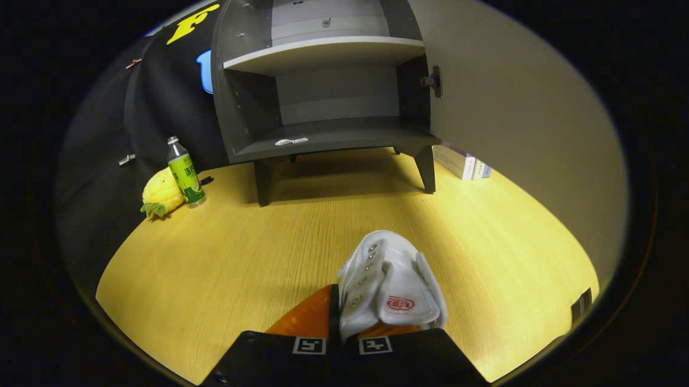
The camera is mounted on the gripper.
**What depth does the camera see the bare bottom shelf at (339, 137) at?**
30.1 cm

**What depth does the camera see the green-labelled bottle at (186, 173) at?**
35.8 cm

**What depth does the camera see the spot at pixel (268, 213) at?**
34.5 cm

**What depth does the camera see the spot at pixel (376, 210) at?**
32.4 cm

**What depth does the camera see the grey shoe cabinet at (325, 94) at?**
46.9 cm

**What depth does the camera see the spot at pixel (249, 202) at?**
39.2 cm

